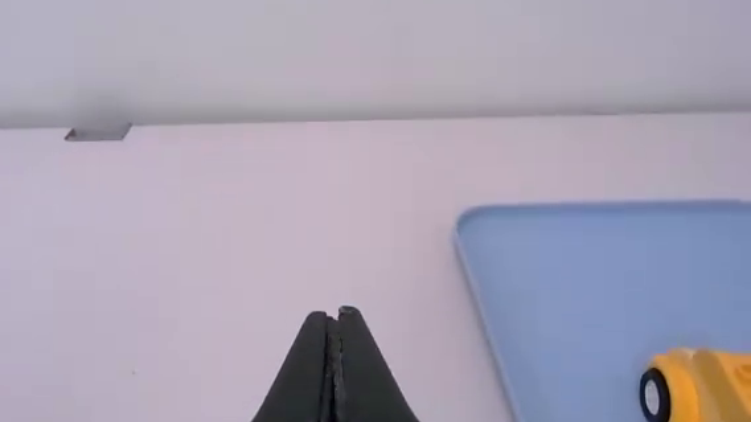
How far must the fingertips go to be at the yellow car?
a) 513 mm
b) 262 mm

b) 262 mm

